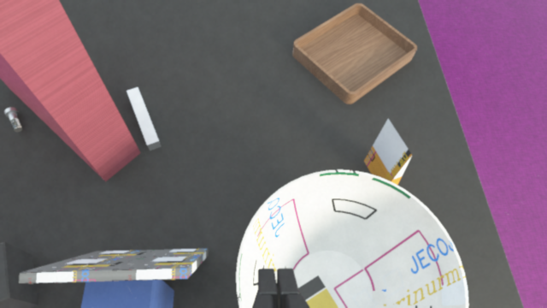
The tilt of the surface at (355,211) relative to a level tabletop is 60 degrees.
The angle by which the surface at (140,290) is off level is 0 degrees.
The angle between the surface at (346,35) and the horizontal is 0 degrees.
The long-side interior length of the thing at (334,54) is 11.8cm.
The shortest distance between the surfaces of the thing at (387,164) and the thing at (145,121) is 22.4cm.
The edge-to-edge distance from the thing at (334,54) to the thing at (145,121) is 19.4cm.
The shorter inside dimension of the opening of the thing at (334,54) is 9.9cm.
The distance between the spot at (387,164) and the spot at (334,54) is 18.4cm.
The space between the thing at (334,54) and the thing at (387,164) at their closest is 7.4cm.
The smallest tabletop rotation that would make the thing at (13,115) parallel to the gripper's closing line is 59 degrees.
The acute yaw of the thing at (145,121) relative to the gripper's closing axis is 65 degrees.
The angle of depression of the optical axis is 61 degrees.
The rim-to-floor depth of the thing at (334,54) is 1.6cm.
